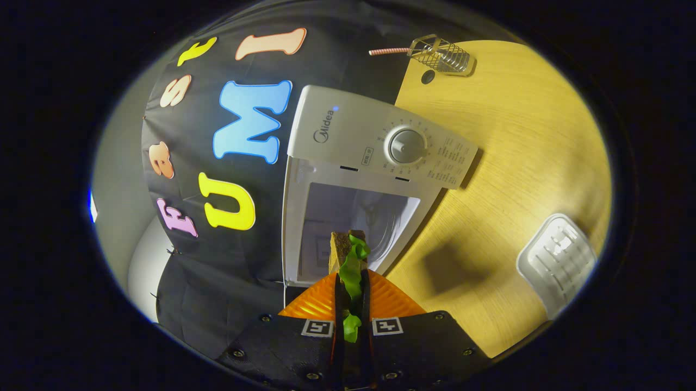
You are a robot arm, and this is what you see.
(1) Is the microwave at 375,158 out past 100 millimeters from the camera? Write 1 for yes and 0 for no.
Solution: 1
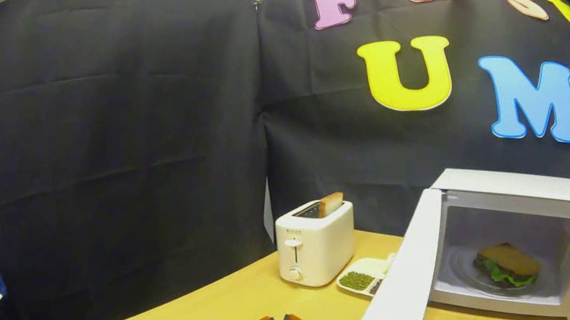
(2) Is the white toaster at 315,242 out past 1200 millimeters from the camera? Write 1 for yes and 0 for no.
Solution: 0
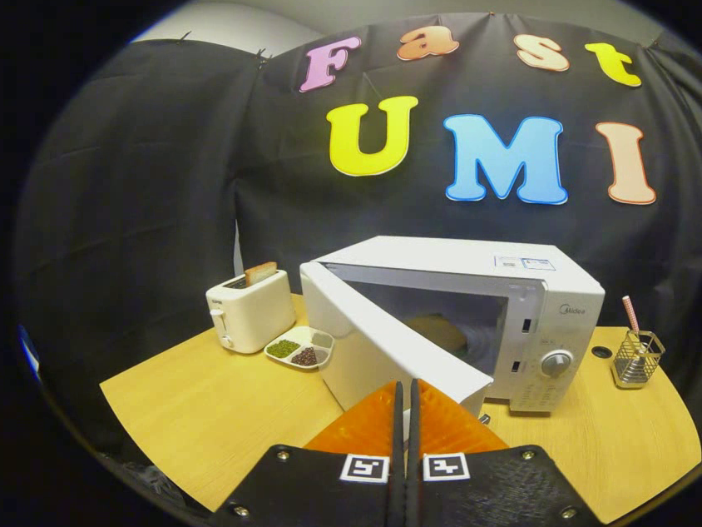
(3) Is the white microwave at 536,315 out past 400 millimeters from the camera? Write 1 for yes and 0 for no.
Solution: 0
